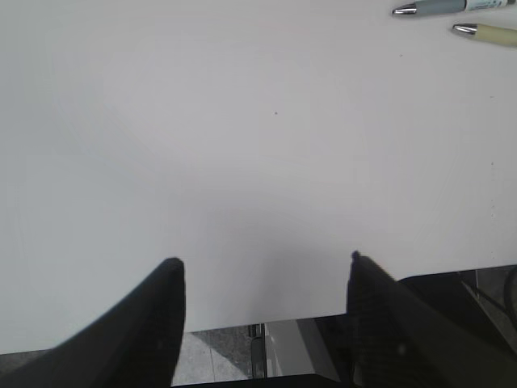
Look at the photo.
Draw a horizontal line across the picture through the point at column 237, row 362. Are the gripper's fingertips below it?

No.

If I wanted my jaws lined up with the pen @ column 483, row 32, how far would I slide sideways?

Right: 17.2 cm.

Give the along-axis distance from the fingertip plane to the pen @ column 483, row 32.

Around 23.4 cm.

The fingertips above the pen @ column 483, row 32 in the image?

No.

